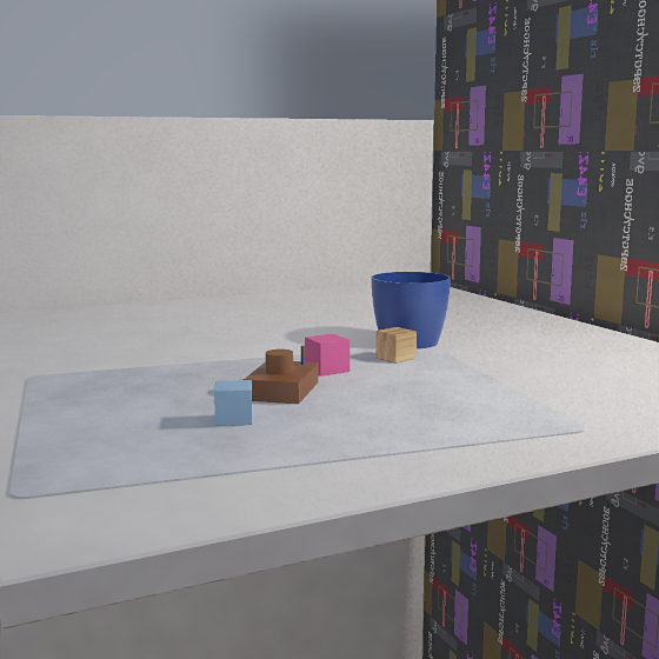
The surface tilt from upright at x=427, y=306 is 6 degrees.
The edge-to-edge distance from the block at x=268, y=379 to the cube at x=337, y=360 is 22 millimeters.
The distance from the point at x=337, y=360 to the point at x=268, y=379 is 113 millimeters.
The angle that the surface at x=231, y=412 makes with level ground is 90 degrees.
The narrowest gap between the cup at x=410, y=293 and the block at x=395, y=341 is 18 millimeters.
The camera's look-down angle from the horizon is 12 degrees.
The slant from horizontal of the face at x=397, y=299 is 86 degrees.
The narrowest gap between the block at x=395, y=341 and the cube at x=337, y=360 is 54 millimeters.
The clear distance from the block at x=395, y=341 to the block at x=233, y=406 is 221 millimeters.
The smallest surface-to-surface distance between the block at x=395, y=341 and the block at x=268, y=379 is 109 millimeters.
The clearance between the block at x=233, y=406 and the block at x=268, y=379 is 36 millimeters.
